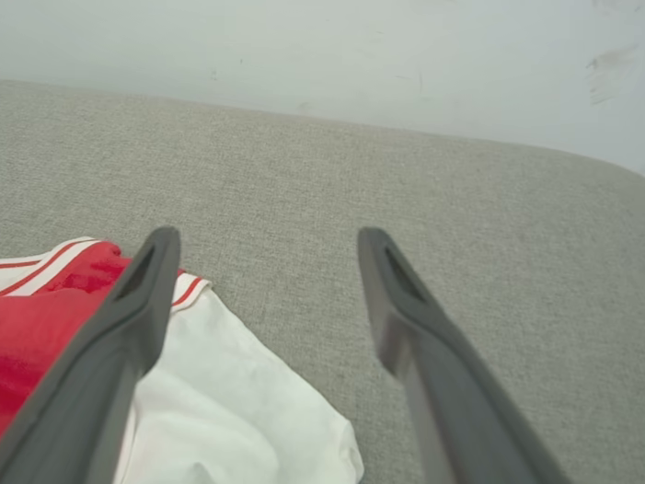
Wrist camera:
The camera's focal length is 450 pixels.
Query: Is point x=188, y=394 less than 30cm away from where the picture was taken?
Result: Yes
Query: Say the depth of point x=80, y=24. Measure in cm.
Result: Depth: 55.9cm.
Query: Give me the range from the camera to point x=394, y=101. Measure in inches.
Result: Depth: 23.9in.
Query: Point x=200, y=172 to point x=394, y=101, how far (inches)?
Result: Best guess: 14.0in.
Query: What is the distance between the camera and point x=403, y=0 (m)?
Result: Around 0.519m.
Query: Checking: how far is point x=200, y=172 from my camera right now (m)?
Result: It's about 0.337m away.
